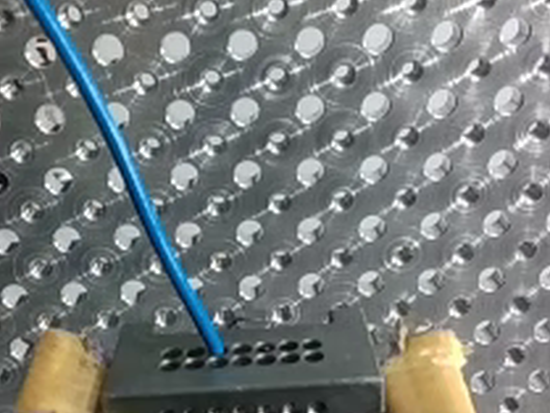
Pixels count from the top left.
Check: point (188, 253) nearer than 50 centimetres to camera? Reply YES or NO.
Answer: YES
distance from camera to point (267, 6)?
Answer: 24.6 centimetres
Is point (503, 48) less than 10 centimetres from the camera? Reply YES or NO.
Answer: NO
Can you measure point (438, 277) to point (267, 6)?
Answer: 11.2 centimetres
For the log: distance between point (503, 48) and point (188, 253)?
Answer: 12.3 centimetres
